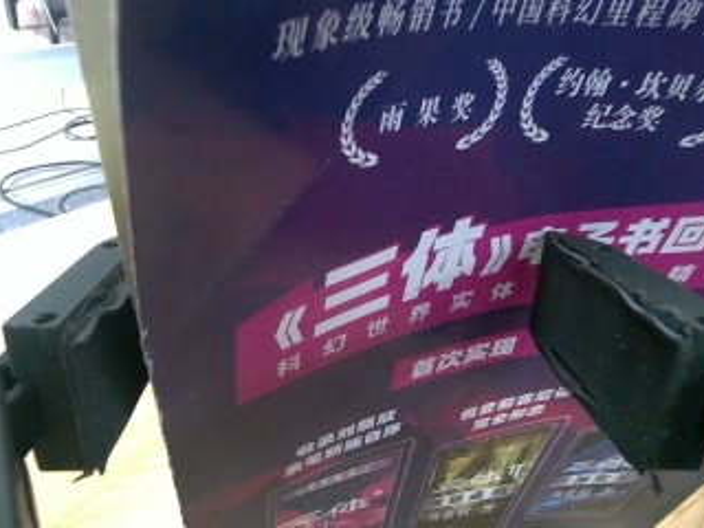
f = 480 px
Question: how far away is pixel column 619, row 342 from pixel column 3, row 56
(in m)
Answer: 2.129 m.

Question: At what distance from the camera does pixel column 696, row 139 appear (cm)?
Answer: 11.1 cm.

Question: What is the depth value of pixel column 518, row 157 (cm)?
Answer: 10.1 cm.

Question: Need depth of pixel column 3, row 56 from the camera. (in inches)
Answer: 63.2 in.

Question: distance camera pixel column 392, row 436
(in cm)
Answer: 12.6 cm.

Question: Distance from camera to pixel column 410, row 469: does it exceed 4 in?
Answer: Yes.

